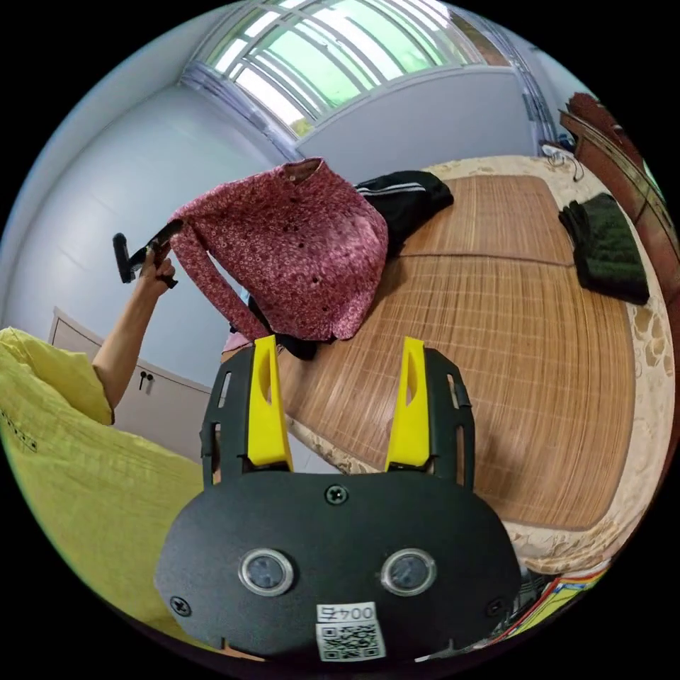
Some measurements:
**Looking at this photo, is point (496, 297) farther from the camera than point (431, 226)?**
no

**Tell me how far into the scene point (499, 321) sits, measured from the camera.**
approximately 18.9 inches

**Next: point (489, 382) or point (455, 209), which is closer to the camera?**
point (489, 382)

**Could you tell me how far apart point (455, 209) and point (451, 227) really are?**
approximately 6.0 inches

**how far is point (431, 226) from point (489, 382) in real life**
approximately 30.0 inches

**How far is point (496, 297) from point (404, 213)?**
approximately 21.8 inches

**Along the viewing direction, how far away is point (451, 227)?**
approximately 28.6 inches

